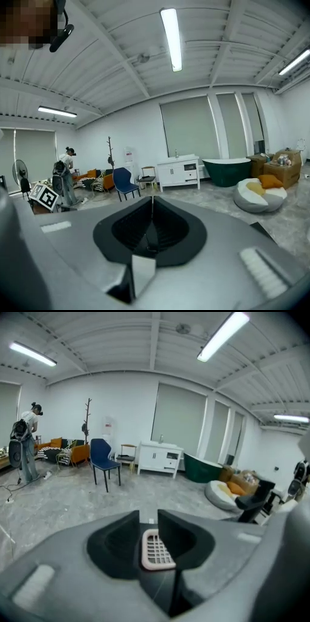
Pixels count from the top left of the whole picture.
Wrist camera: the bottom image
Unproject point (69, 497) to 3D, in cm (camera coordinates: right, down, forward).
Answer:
(-126.7, 47.1, 99.4)

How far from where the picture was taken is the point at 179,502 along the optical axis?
1483 millimetres

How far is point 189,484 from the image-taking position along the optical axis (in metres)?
2.166

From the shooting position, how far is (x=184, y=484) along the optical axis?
210.7cm

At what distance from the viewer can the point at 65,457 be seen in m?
1.661

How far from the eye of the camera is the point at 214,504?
1498mm

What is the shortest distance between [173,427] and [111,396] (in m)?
1.937

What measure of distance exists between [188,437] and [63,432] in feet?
13.164

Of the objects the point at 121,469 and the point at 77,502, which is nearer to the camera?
the point at 77,502

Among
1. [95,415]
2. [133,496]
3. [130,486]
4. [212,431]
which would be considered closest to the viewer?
[133,496]

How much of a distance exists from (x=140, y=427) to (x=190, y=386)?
1981 mm

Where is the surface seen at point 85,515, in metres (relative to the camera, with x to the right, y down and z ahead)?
(-0.827, 0.604, 0.852)

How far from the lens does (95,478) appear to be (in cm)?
143.1

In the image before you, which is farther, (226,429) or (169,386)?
(226,429)

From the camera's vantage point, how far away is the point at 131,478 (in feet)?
6.443

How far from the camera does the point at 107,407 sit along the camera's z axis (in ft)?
6.635

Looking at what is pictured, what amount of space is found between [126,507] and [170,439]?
2184mm
